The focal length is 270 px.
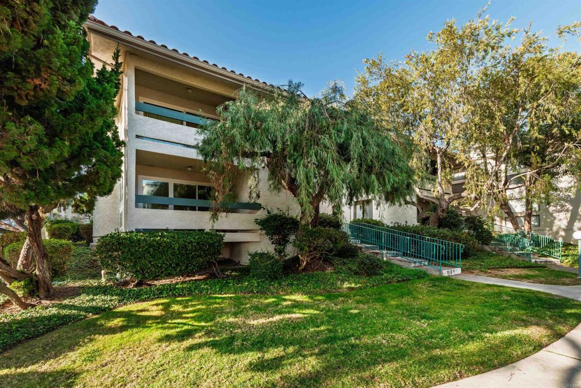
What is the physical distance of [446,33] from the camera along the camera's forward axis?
503 inches

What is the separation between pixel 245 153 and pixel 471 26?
12583 millimetres

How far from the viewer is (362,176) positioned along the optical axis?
25.3 feet

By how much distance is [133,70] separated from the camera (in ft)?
30.4

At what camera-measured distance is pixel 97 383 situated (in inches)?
133

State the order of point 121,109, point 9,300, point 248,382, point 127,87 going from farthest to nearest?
point 121,109 → point 127,87 → point 9,300 → point 248,382

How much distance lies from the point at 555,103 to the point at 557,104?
0.11 meters

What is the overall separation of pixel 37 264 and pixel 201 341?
17.1 ft

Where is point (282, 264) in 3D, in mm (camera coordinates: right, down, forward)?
(-259, 2211, 8469)

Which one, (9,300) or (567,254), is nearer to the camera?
(9,300)

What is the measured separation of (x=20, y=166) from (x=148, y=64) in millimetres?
6079

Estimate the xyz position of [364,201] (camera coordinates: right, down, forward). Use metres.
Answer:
(2.56, 0.25, 9.30)

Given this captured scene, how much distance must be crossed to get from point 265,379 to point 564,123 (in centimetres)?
1773

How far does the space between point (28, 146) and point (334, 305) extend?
21.6 ft

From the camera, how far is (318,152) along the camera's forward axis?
7.36 meters

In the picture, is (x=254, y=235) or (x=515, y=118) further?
(x=515, y=118)

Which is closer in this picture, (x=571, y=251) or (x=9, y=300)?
(x=9, y=300)

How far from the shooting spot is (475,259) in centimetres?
1251

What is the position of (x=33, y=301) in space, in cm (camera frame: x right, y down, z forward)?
(-603, 252, 633)

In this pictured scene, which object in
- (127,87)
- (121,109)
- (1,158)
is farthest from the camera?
(121,109)

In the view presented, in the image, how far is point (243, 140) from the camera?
7.39 metres

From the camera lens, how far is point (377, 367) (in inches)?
135

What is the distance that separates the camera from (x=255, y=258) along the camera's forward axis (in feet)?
27.7
